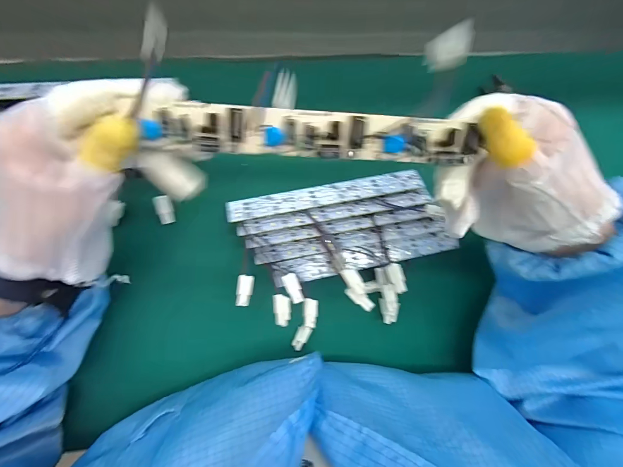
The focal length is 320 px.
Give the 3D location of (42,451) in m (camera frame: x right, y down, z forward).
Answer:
(-0.235, 0.191, 0.279)

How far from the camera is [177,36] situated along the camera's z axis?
43.7cm

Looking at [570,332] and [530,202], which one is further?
[570,332]

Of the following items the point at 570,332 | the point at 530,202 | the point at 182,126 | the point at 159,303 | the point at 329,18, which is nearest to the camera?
the point at 182,126

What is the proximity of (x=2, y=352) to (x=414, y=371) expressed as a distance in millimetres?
323

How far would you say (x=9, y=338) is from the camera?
19.5 cm

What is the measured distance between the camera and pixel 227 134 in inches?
6.52

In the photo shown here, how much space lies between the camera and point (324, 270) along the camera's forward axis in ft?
1.049

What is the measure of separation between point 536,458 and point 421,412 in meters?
0.076

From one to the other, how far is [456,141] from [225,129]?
0.410 ft

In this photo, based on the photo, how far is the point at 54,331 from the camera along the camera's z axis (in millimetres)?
227

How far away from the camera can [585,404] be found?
27.8 centimetres

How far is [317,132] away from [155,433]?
24.3cm

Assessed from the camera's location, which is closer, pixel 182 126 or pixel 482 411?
pixel 182 126

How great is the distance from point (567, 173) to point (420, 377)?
0.707ft

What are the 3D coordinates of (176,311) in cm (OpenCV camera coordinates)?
(-13.5, 7.8, 31.8)

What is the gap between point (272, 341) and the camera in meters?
0.322

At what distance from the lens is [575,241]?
0.191 metres

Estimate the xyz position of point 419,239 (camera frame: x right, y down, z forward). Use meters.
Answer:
(0.111, 0.006, 0.329)

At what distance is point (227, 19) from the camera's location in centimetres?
46.7

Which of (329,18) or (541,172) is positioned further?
(329,18)

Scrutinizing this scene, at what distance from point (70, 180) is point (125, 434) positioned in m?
0.206

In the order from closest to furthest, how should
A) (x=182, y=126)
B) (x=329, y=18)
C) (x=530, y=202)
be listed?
(x=182, y=126) → (x=530, y=202) → (x=329, y=18)
